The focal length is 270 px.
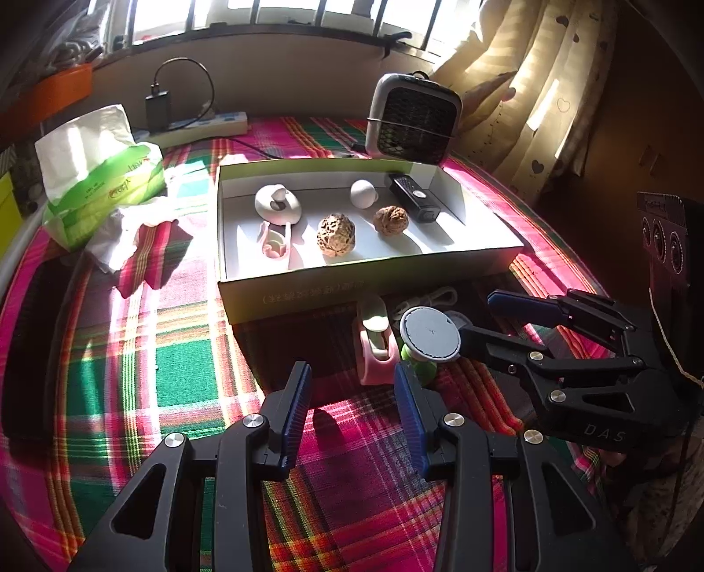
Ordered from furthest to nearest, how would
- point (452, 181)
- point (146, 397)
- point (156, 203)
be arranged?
point (452, 181)
point (156, 203)
point (146, 397)

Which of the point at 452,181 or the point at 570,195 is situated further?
the point at 570,195

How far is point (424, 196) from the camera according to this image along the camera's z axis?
9.68 inches

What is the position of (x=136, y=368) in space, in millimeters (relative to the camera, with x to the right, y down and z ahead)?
(-123, 39, 115)

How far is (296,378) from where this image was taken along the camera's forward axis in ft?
0.339

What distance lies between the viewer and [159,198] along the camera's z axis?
191 millimetres

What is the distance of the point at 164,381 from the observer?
117 millimetres

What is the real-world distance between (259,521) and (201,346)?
0.113m

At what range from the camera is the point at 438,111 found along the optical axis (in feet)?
0.897

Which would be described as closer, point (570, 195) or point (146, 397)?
point (146, 397)

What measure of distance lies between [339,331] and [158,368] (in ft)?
0.359

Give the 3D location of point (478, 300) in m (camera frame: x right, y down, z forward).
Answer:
(0.102, 0.001, 0.202)

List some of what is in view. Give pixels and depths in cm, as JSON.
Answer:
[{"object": "plaid tablecloth", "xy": [175, 360], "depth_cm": 12.6}]

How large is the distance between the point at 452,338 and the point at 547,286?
19.9 cm

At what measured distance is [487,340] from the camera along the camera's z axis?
0.126 meters

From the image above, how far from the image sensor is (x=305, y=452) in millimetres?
113

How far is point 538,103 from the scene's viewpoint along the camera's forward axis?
49.7 centimetres

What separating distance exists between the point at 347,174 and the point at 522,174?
2.743 ft
